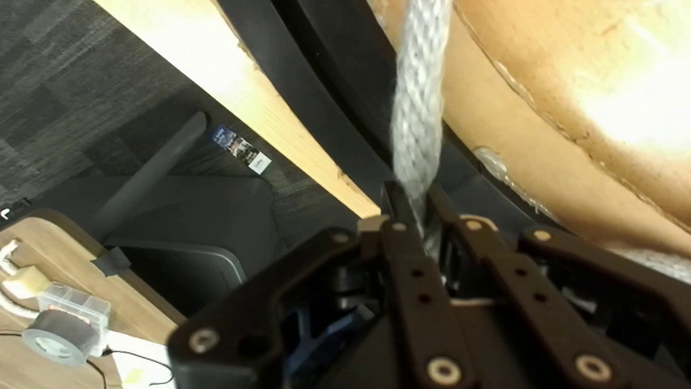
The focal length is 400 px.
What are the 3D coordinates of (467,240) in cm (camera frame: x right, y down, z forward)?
(3.7, 1.3, 12.0)

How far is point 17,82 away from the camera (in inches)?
50.90

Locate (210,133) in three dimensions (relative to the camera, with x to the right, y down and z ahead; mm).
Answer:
(-448, -207, 1302)

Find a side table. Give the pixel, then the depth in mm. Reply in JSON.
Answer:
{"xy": [62, 253], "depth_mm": 701}

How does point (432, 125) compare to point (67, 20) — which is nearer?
point (432, 125)

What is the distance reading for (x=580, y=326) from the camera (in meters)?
0.076

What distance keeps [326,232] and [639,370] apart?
81 mm

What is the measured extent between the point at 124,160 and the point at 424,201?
1487 mm

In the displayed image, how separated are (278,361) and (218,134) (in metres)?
1.301

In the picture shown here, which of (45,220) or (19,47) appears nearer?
(45,220)

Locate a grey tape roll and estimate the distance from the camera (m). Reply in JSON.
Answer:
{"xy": [65, 323], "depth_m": 0.732}

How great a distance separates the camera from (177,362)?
0.075 metres

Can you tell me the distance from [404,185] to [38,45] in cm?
147.9

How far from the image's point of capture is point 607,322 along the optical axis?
104 millimetres

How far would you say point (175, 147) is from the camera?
45.85 inches

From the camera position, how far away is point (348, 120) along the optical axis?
0.595ft

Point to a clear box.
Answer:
[88,302]

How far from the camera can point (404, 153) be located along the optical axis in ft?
0.517

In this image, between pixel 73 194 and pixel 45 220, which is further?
pixel 73 194

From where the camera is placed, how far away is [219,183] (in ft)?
4.451
